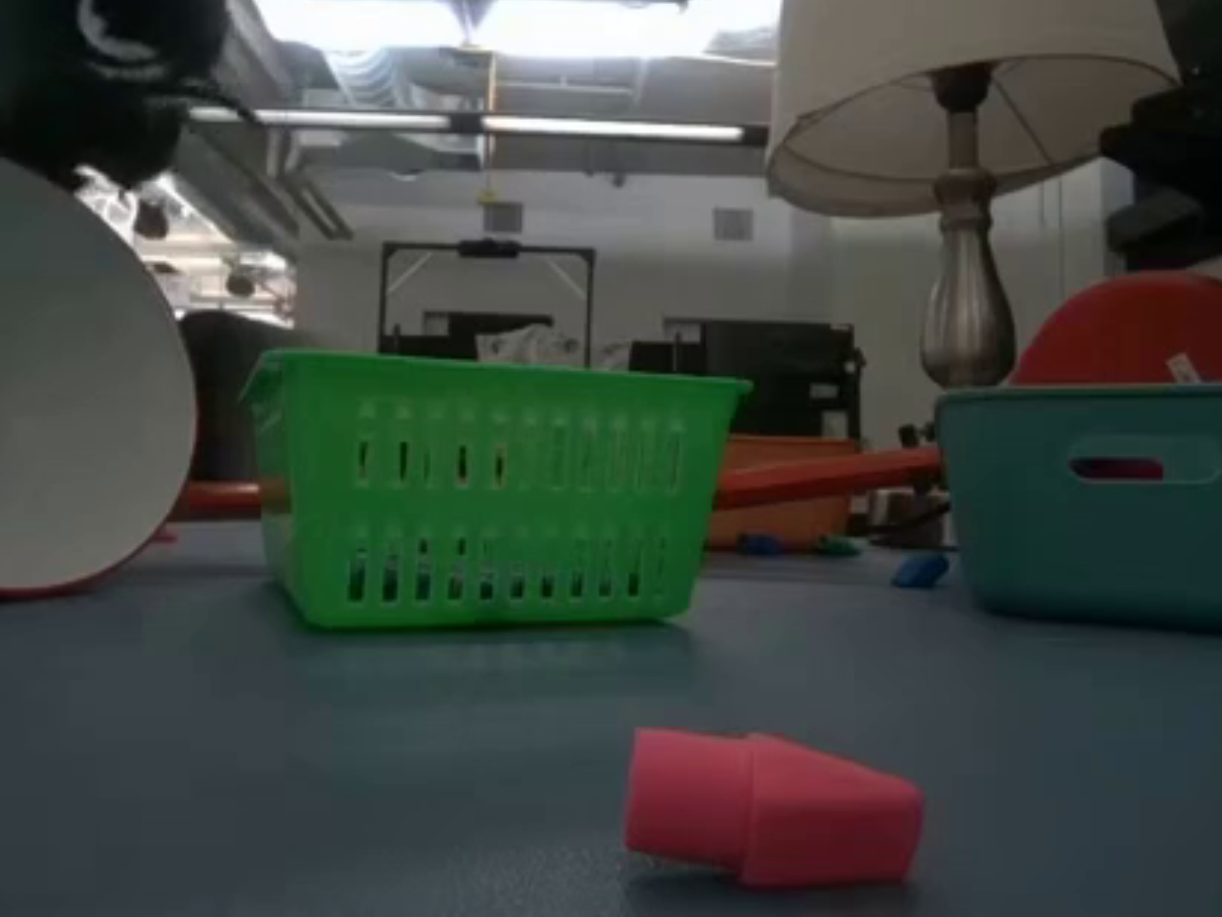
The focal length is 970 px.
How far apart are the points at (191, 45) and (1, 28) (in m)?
0.099
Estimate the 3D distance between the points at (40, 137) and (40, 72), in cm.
5.6
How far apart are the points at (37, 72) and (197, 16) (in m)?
0.139
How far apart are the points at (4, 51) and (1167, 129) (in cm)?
52.0
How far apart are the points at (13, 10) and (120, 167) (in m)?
0.095
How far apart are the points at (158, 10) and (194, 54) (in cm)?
3.4
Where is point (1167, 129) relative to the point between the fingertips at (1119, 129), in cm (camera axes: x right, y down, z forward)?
0.7, 0.6, -2.1
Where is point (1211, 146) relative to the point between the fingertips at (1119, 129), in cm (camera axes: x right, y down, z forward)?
2.3, 1.3, -2.2
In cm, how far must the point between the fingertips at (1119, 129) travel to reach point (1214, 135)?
3.6
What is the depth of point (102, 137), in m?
0.518
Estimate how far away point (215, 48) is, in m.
0.552
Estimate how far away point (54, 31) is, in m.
0.489
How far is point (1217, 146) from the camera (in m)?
0.374
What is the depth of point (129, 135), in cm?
45.0
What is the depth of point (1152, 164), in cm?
40.9
